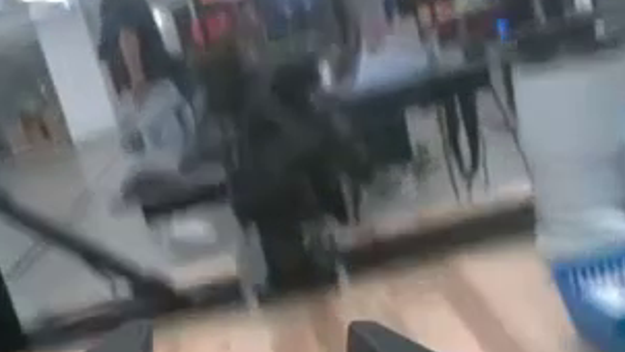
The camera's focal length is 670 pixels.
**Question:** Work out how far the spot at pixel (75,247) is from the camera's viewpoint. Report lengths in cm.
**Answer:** 76.7 cm

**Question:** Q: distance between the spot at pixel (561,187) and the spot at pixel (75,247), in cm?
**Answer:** 53.2 cm

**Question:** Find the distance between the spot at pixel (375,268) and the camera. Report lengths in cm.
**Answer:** 80.8 cm

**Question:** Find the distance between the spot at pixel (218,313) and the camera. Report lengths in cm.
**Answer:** 77.2 cm

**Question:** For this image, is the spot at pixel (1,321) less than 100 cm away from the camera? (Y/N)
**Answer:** Y

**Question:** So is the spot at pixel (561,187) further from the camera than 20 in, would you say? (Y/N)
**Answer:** Y

